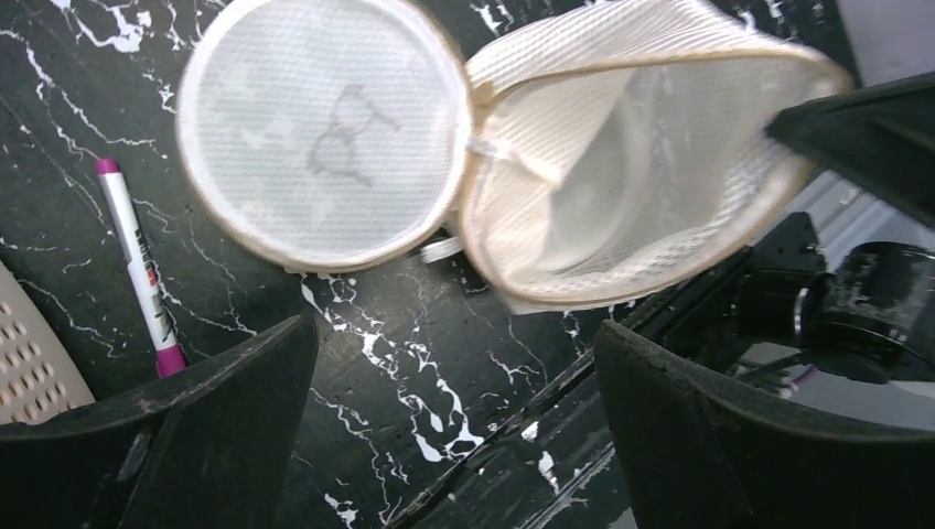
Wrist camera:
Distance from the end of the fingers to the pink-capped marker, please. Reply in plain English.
The gap between the jaw tips and the pink-capped marker is about 18.1 centimeters.
